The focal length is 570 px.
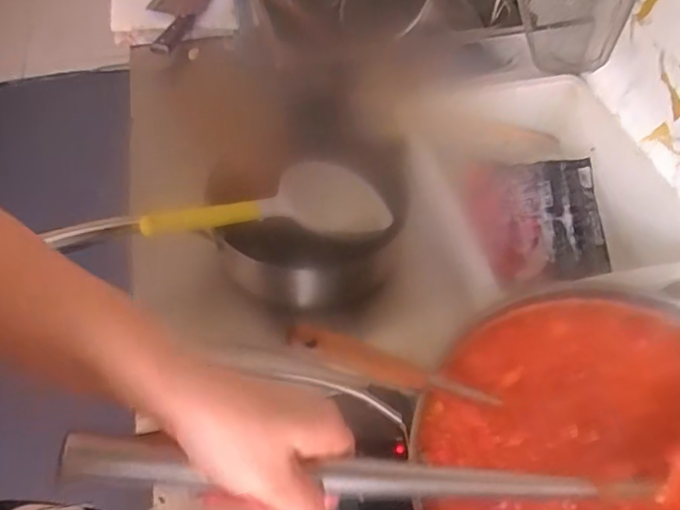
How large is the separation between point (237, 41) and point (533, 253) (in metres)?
0.644

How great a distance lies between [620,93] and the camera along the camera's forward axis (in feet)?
2.263

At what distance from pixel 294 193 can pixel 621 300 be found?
13.54 inches

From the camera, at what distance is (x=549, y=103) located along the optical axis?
74.7cm

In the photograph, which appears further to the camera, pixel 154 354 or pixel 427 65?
pixel 427 65

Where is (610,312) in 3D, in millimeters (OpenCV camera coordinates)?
(250, 53, 527)

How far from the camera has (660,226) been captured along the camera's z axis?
62.3 cm

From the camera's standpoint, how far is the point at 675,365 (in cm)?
50.0

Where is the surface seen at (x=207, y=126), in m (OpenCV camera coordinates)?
(-0.254, -0.247, 1.093)

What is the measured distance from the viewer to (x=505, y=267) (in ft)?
2.080

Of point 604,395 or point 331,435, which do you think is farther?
point 604,395

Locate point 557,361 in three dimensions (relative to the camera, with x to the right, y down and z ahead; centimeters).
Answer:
(19.2, 9.4, 50.3)

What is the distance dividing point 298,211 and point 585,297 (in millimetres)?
303

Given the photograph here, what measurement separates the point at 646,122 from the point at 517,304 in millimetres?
301

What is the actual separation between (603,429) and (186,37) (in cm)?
83.2

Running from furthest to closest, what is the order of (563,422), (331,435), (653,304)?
(653,304) > (563,422) > (331,435)

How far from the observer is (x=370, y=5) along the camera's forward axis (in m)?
0.826

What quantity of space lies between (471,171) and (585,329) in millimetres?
271

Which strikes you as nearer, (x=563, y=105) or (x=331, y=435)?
(x=331, y=435)

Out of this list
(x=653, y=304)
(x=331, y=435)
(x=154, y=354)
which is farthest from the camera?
(x=653, y=304)

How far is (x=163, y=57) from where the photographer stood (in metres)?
0.950

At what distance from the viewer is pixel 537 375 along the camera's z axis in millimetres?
496

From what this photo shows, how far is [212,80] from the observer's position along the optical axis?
3.348ft
